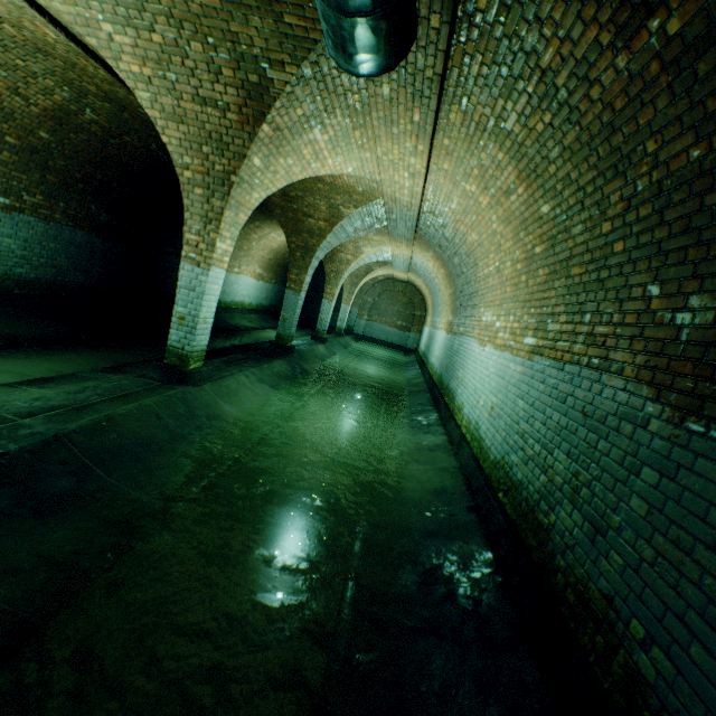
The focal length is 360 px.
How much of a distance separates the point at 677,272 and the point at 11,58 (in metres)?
8.95

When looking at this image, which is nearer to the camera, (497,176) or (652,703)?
(652,703)

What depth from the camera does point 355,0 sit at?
74.0 inches

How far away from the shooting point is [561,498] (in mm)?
2855

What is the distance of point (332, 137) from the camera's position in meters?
5.28

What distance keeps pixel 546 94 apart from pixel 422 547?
4.27 metres

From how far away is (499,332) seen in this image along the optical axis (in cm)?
575

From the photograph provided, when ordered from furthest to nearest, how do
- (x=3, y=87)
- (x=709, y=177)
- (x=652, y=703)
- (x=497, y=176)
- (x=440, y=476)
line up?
(x=3, y=87) > (x=440, y=476) > (x=497, y=176) > (x=709, y=177) > (x=652, y=703)

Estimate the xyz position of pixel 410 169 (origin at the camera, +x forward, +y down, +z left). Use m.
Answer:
(5.89, -3.10, -0.86)

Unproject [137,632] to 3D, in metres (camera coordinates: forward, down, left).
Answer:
(2.28, 1.75, 1.41)

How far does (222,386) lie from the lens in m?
6.22

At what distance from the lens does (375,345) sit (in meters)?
25.4

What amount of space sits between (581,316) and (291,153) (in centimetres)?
451

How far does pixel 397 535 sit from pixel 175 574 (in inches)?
82.9

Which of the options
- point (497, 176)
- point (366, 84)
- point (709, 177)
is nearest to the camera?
point (709, 177)

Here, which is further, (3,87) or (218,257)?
(3,87)

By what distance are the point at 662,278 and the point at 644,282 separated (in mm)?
165

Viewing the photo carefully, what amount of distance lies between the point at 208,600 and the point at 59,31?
6930 millimetres

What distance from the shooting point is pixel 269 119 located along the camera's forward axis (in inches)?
173

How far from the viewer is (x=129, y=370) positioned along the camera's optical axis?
6.51 metres

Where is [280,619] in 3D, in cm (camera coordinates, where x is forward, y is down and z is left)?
(264, 193, 57)

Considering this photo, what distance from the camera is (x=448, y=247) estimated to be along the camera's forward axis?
9312 mm

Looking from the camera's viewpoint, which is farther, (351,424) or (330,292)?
(330,292)
